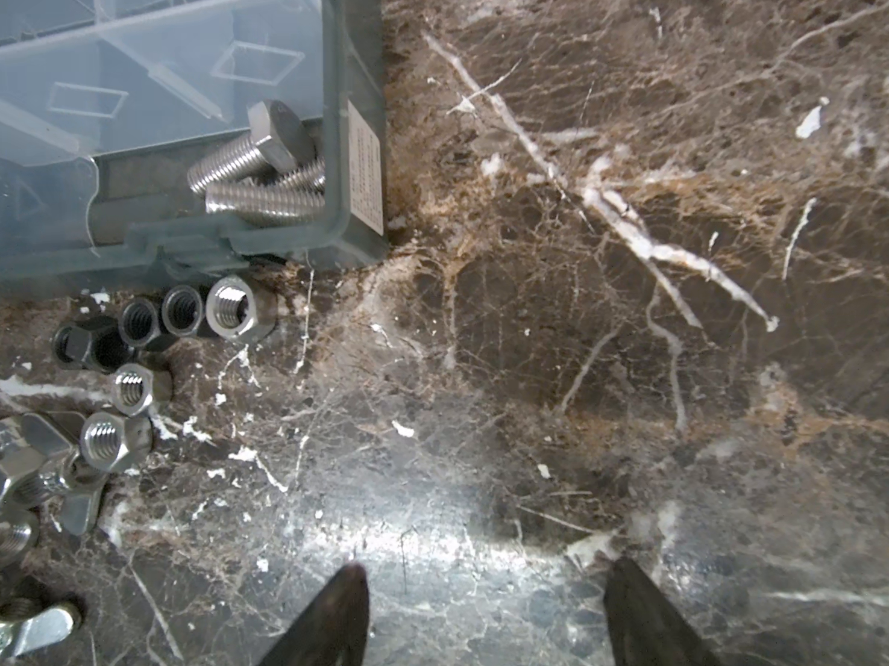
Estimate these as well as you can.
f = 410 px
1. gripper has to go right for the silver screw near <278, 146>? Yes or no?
no
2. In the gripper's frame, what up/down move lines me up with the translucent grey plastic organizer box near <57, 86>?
The gripper's vertical error to the translucent grey plastic organizer box near <57, 86>, expressed in its own frame, is 10.1 cm up.
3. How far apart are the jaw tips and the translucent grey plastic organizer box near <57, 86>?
The straight-line distance between the gripper tips and the translucent grey plastic organizer box near <57, 86> is 21.4 cm.
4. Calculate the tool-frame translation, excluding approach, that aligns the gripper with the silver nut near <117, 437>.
The alignment correction needed for the silver nut near <117, 437> in the tool frame is 16.5 cm to the left and 2.8 cm down.
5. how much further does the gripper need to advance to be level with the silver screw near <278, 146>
Counting only the direction the gripper points, the silver screw near <278, 146> is ahead of the jaw tips by 10.6 cm.
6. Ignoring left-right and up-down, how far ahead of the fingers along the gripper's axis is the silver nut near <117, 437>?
Moving straight along its axis, the tool tip reaches the level of the silver nut near <117, 437> after 8.7 cm.
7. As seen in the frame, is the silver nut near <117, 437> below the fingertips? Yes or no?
No.
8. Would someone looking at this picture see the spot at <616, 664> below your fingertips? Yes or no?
Yes.
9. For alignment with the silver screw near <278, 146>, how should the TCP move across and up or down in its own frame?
The in-plane displacement from the gripper axis to the silver screw near <278, 146> amounts to 7.6 cm to the left and 8.3 cm up.
